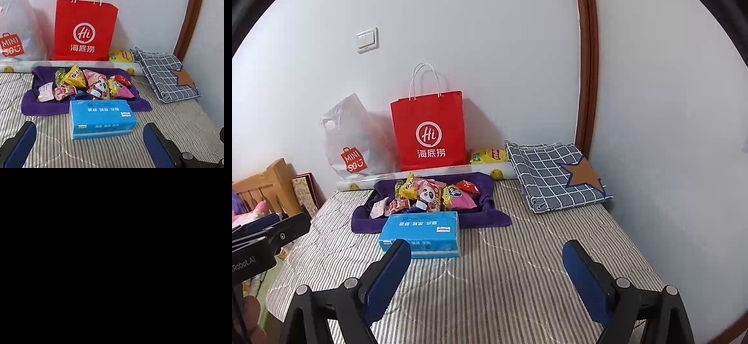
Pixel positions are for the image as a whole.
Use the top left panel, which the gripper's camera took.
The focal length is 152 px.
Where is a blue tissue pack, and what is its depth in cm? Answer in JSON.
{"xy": [101, 117], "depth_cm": 34.1}
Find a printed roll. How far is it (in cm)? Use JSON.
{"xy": [13, 67], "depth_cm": 52.2}
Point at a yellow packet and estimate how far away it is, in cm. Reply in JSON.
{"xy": [121, 57], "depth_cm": 70.1}
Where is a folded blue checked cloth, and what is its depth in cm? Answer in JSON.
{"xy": [163, 75], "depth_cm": 61.3}
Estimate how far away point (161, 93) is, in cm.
51.6
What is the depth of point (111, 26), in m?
0.555
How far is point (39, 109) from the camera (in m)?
0.384
